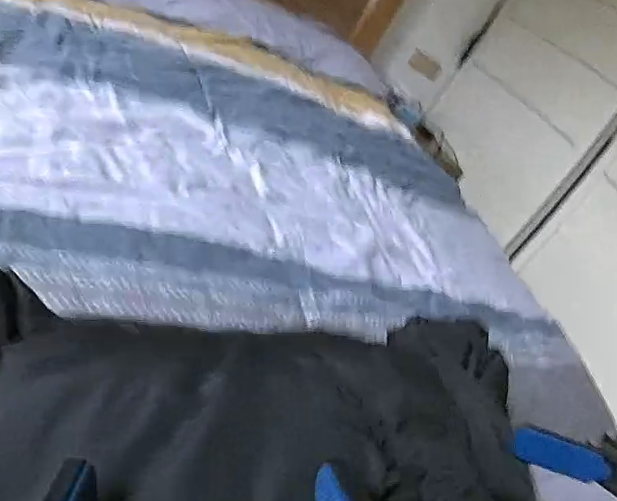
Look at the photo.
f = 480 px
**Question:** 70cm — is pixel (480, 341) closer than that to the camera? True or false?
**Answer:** True

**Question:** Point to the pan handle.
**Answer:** This image doesn't seem to have a pan handle in it.

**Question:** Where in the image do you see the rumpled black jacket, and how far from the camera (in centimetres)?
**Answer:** (137, 441), 14.2cm

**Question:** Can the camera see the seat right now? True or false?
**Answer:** False

